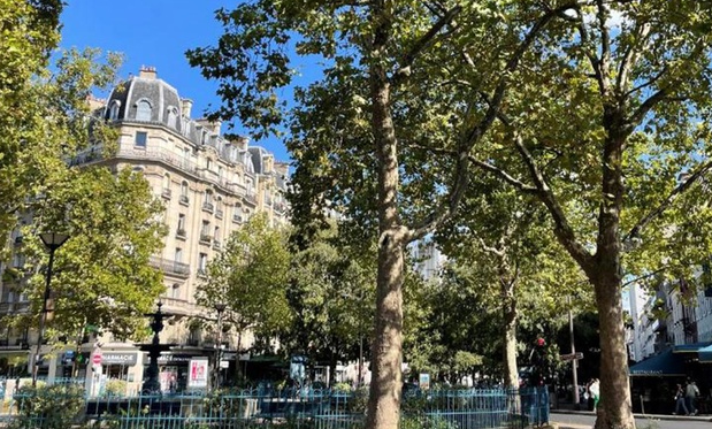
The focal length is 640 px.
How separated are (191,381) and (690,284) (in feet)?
57.7

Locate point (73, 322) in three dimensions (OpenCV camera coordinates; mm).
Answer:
(-12040, 4629, 27911)

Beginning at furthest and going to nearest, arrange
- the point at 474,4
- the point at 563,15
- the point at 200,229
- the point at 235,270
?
the point at 200,229, the point at 235,270, the point at 563,15, the point at 474,4

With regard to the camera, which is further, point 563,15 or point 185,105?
point 185,105

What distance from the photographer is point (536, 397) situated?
16.7 meters

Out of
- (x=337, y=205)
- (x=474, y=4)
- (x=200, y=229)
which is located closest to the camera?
(x=474, y=4)

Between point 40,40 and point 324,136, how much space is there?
9.34 m

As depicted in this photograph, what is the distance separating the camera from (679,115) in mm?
15544

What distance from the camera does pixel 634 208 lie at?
19.2 m

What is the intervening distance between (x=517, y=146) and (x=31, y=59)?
1142 cm

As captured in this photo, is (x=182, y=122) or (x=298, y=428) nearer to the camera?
(x=298, y=428)

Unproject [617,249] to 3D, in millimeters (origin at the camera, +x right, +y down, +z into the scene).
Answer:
(5908, 779, 14058)

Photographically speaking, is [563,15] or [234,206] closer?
[563,15]

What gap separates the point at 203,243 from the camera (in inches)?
2064

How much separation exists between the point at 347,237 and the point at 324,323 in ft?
73.2

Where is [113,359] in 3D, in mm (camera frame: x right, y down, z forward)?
(-11949, 7176, 32147)

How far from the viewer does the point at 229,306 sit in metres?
42.6

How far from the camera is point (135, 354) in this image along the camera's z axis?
34.6 meters

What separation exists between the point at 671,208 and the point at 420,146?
7490mm

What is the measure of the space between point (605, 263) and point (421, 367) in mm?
27108

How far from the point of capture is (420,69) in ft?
41.0

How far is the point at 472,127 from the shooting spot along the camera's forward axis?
12.9 meters

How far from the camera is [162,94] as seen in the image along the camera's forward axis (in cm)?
5217
